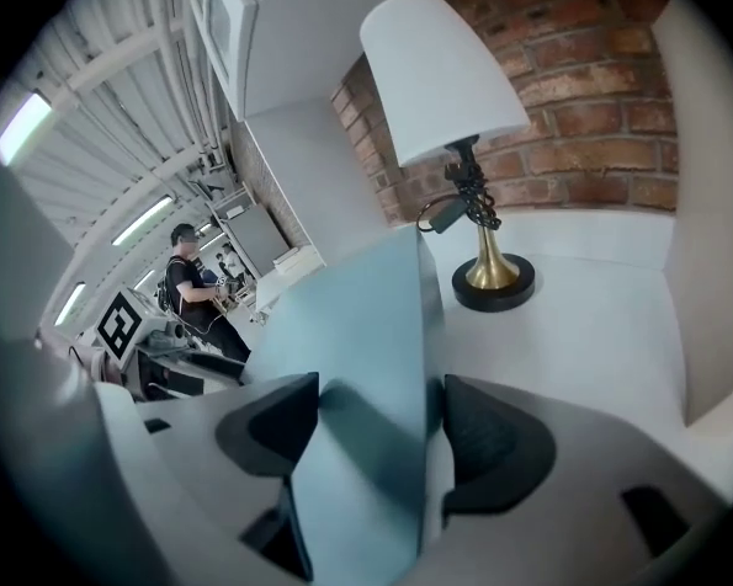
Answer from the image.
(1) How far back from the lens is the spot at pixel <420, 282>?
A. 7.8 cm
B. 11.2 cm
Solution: B
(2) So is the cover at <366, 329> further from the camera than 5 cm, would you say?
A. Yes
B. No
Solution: A
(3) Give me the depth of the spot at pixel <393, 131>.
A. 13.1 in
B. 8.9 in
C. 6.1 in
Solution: C
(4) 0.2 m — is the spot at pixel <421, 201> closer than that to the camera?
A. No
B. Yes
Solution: A
